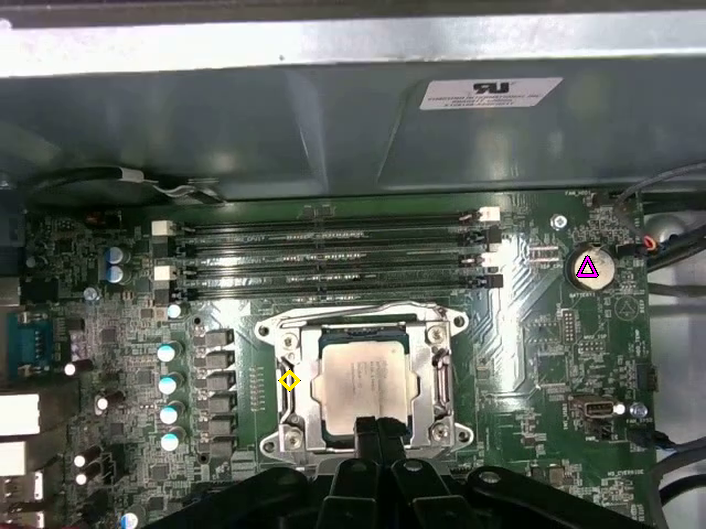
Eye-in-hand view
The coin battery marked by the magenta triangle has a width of two centimetres.
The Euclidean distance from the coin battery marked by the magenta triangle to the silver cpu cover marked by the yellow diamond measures fifteen centimetres.
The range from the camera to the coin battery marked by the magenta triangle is twenty-one centimetres.
